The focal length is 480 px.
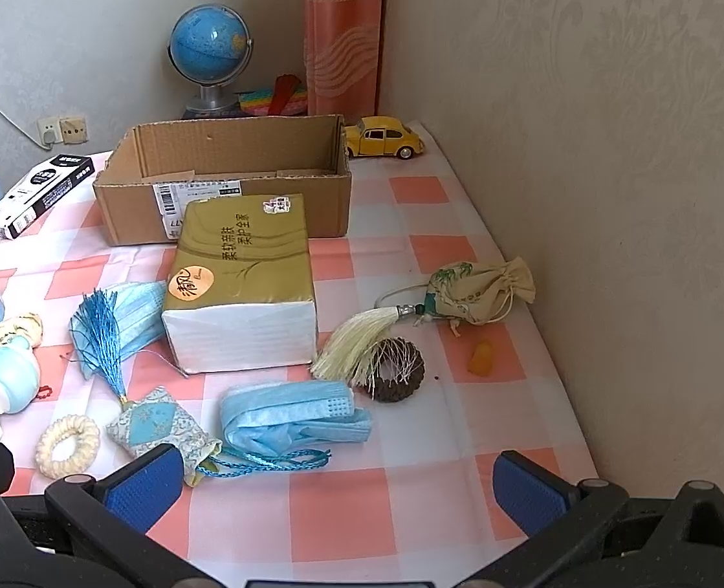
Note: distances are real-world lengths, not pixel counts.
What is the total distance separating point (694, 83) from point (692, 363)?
14.3 centimetres

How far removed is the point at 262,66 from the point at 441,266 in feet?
3.64

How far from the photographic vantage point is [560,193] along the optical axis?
33.3 cm

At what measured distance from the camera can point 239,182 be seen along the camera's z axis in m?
0.38

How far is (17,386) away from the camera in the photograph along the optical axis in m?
0.26

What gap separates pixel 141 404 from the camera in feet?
0.90

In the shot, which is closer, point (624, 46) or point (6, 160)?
point (624, 46)

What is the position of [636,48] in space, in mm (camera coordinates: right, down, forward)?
(161, -147, 223)

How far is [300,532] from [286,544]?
0.01 meters

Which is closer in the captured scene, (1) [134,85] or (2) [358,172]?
(2) [358,172]

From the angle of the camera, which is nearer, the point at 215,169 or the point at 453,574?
the point at 453,574

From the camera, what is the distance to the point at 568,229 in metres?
0.33

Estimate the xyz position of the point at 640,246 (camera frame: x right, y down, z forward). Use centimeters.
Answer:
(16.1, -3.1, 24.6)

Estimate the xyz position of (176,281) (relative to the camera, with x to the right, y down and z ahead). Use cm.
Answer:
(-11.8, -1.0, 29.3)

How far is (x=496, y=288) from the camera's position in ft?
1.14

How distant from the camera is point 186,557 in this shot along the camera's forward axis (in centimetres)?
21.4

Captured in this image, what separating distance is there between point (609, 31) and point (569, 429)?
0.26 metres

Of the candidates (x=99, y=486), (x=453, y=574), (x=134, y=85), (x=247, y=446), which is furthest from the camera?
(x=134, y=85)

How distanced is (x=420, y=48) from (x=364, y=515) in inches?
25.40

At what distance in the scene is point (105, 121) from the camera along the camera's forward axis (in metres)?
1.26

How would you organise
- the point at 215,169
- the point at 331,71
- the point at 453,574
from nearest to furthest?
1. the point at 453,574
2. the point at 215,169
3. the point at 331,71

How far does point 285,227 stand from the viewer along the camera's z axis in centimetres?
34.0

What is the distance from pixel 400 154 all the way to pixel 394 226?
0.500ft
